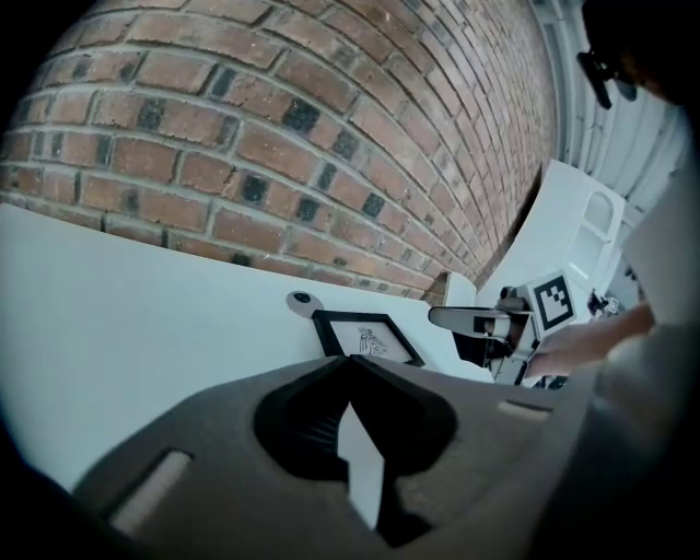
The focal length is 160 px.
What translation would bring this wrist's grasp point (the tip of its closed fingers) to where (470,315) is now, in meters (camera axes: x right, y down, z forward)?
(0.142, -0.006, 0.065)

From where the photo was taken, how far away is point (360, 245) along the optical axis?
0.335 metres

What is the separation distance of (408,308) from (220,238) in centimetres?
44.1

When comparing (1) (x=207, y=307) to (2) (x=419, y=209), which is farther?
(2) (x=419, y=209)

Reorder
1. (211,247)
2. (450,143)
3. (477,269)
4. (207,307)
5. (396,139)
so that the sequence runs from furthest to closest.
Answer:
(477,269), (450,143), (396,139), (211,247), (207,307)

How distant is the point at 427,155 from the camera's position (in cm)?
27.1

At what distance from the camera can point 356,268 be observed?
367 mm

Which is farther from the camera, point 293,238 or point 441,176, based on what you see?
point 441,176

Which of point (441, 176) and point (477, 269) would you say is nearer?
point (441, 176)

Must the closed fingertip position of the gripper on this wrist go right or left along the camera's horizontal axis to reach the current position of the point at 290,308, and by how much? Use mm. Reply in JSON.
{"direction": "left", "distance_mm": 87}

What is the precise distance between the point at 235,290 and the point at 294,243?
12.3 centimetres

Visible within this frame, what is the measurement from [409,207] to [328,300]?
0.260m

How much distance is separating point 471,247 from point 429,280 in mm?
264

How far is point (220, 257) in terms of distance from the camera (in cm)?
22.0

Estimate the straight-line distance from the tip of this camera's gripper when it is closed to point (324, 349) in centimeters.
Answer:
8.3

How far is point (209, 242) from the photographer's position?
0.655 feet

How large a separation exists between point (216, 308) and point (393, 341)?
0.245 metres

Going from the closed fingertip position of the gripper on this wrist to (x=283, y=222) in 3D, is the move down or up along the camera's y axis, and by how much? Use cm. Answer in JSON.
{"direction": "up", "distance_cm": 13.8}

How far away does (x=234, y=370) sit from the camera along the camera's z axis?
113mm

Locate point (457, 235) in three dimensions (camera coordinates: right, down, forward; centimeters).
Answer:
(36.5, -14.0, 49.1)

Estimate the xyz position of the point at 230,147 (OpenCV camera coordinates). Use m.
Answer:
(-0.149, -0.162, 0.147)

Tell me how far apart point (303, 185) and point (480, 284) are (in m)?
1.076

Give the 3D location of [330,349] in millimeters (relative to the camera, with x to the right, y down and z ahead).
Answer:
(-21, 80, 172)

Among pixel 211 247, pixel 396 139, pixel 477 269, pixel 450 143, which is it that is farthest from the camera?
pixel 477 269

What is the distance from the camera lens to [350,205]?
0.895 ft

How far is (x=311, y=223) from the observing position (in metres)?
0.261

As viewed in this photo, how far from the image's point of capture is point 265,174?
18.8cm
